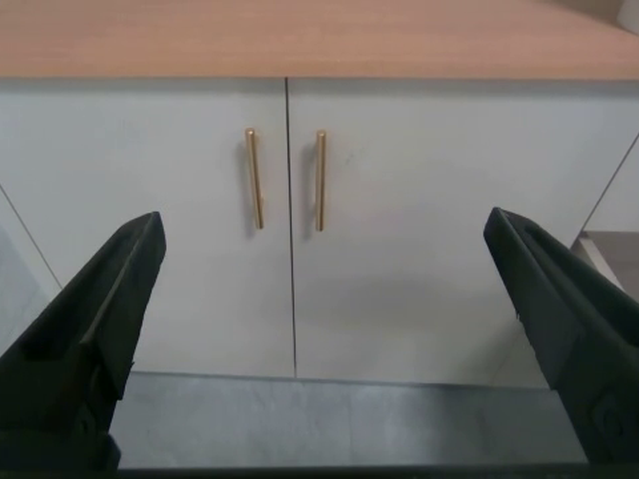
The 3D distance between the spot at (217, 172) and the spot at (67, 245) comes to 12.1 in.
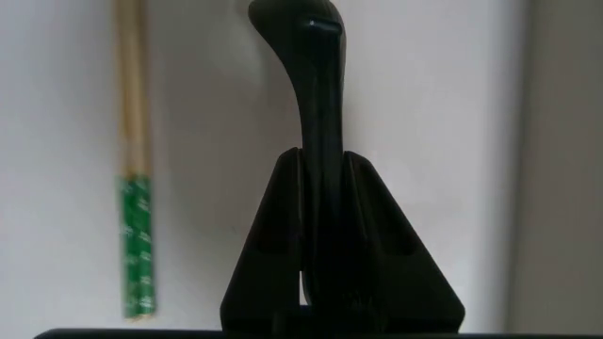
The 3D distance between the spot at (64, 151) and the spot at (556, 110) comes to 10.6 in.
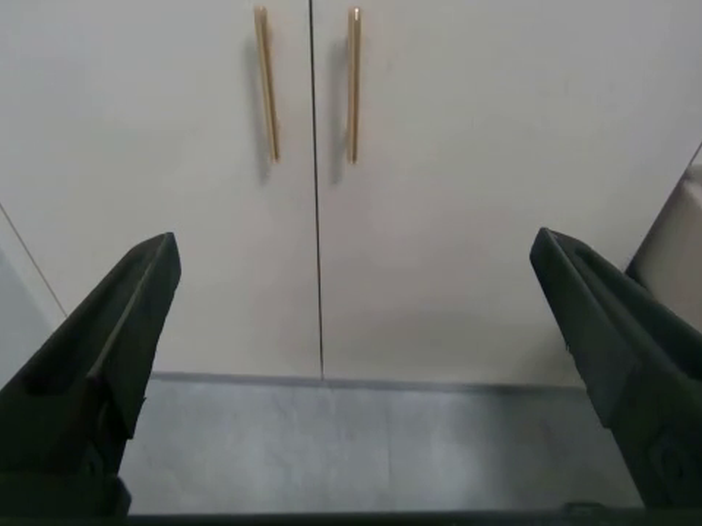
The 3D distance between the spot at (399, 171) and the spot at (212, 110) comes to 8.8 in.
